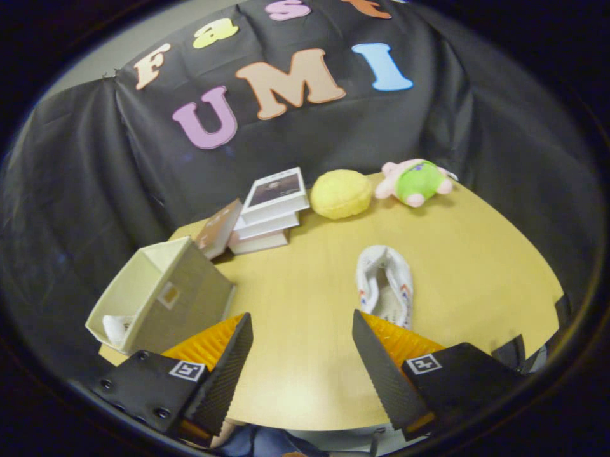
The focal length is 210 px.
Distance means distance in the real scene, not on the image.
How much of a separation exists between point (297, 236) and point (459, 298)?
41.4 centimetres

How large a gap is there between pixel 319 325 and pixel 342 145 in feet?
2.600

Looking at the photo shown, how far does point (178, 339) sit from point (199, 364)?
25.3cm

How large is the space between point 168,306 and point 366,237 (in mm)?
414

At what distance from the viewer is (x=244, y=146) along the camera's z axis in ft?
2.811

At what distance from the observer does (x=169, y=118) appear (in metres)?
0.746

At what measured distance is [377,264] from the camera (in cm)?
27.4

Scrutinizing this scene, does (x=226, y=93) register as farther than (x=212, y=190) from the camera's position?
No

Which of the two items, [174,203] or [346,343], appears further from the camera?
[174,203]

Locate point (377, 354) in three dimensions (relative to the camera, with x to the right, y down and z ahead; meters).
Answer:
(0.038, 0.074, 0.084)

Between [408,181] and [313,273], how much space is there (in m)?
0.331

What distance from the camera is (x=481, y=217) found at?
0.356m

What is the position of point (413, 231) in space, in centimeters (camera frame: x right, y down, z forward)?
(23.6, 0.5, 41.1)

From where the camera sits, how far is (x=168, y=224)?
41.07 inches

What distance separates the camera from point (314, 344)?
0.263 m

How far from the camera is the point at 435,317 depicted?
0.231m

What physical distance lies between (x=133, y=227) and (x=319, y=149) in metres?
1.048

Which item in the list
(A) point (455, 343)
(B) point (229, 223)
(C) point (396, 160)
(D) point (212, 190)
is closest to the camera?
(A) point (455, 343)

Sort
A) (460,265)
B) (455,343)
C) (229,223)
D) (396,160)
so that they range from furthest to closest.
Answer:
(396,160)
(229,223)
(460,265)
(455,343)

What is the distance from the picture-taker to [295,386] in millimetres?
204

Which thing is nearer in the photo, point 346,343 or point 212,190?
point 346,343

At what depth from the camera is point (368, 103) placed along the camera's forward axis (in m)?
0.671

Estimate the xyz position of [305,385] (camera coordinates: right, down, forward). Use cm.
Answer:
(0.2, 24.2, 20.3)
